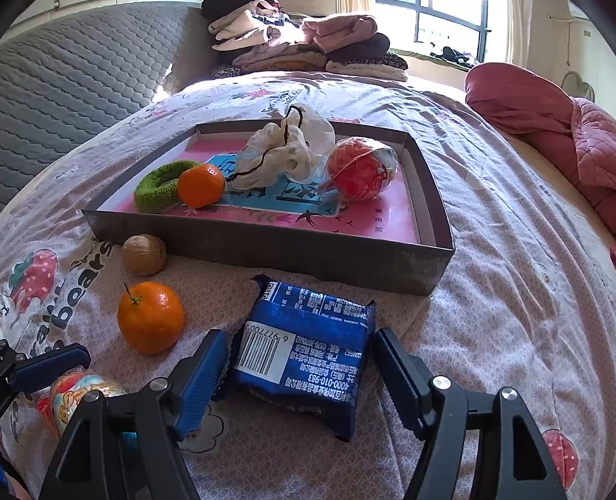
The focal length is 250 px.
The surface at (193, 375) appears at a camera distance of 3.0 in.
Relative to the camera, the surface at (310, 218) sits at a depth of 7.3 in.
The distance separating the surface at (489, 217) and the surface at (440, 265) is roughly 5.2 in.
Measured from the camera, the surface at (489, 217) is 7.8 in away.
